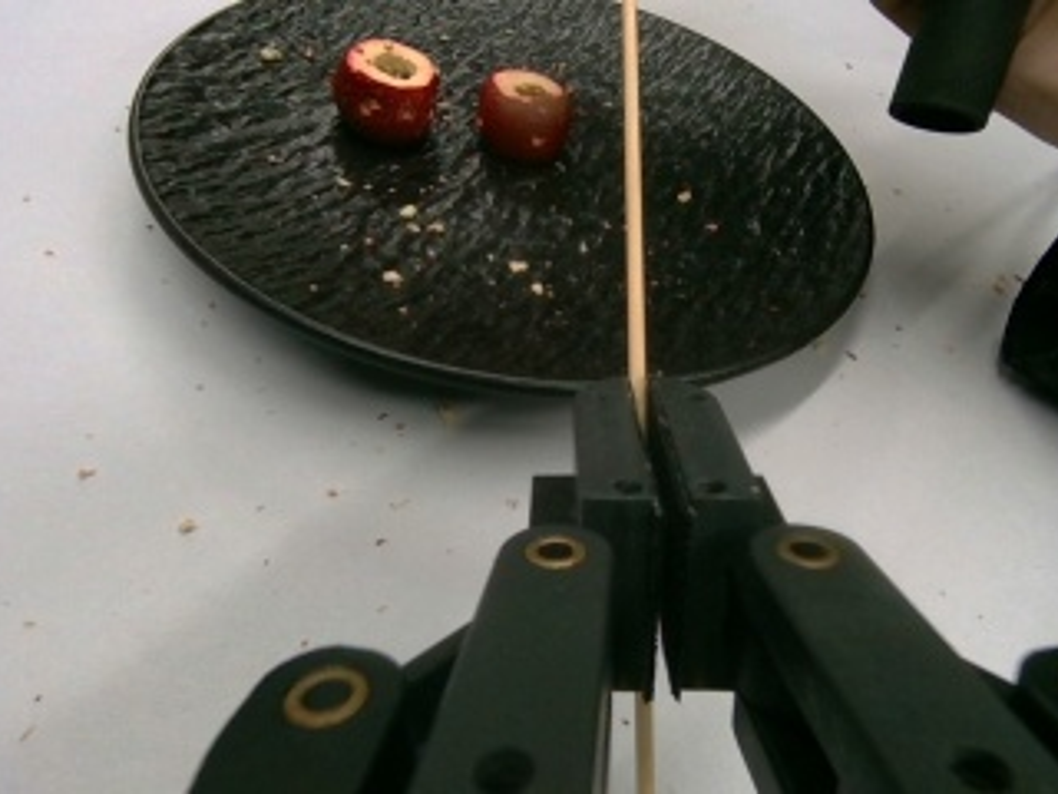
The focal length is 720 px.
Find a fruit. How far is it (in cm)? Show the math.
Location: (388, 74)
Edges: (335, 92), (434, 92)
Apparent size = 434 - 335 = 99 px
Physical size ≈ 2.8 cm
Distance from the camera = focal length * physical size / apparent size = 720 * 2.8 / 99 = 20.4 cm
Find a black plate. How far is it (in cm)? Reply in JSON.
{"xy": [279, 200], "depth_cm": 18.0}
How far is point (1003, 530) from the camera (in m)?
0.171
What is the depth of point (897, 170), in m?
0.281
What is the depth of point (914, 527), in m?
0.167
